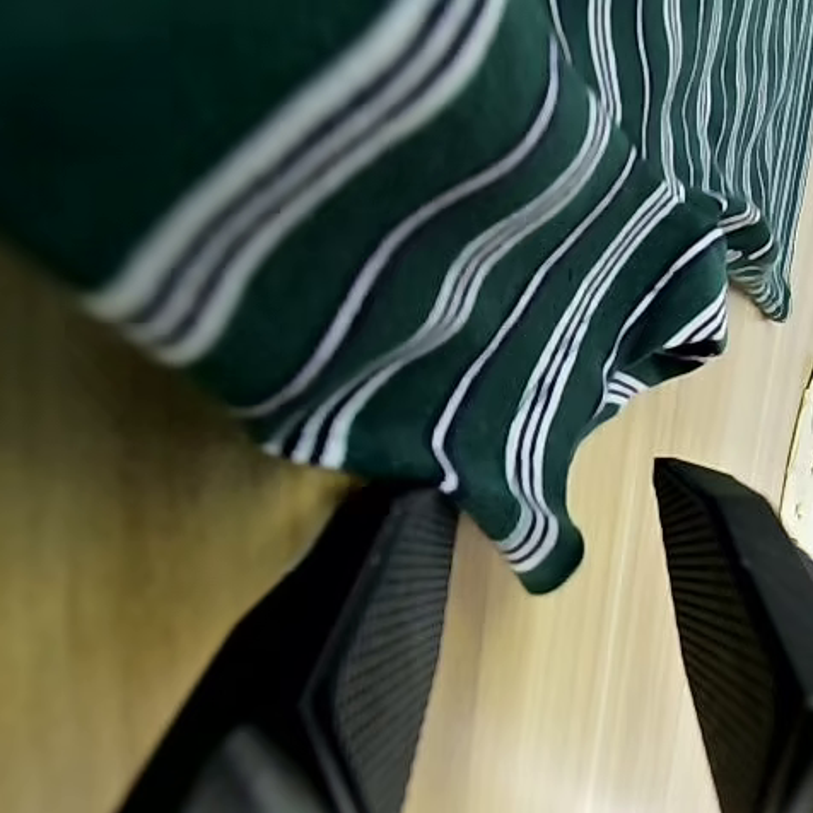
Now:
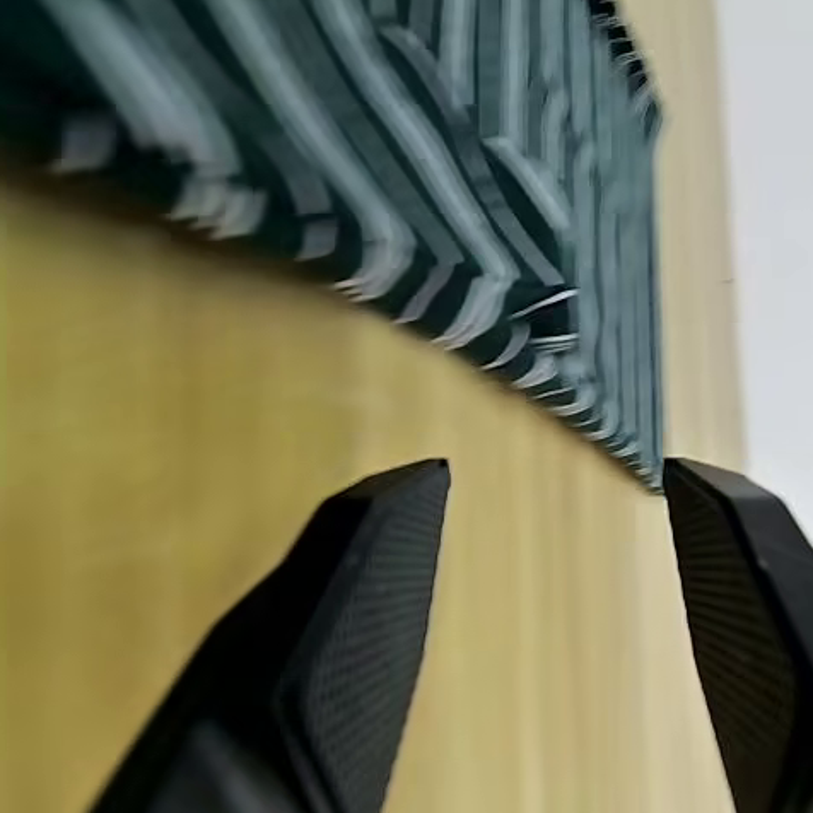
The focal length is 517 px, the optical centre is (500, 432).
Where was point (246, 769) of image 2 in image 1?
on the gripper
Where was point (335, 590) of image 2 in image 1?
on the gripper
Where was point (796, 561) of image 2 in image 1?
on the gripper
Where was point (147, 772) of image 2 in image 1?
on the gripper
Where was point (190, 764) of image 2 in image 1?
on the gripper
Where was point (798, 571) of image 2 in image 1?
on the gripper
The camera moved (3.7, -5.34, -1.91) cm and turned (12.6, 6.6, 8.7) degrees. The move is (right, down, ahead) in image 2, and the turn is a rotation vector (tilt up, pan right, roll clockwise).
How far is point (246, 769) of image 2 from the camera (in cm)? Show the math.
Match in image 1: it moves with the camera, so can't triangulate
Estimated depth ≈ 5.2 cm
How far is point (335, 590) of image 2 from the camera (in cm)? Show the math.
Match in image 1: it moves with the camera, so can't triangulate
Estimated depth ≈ 6.1 cm
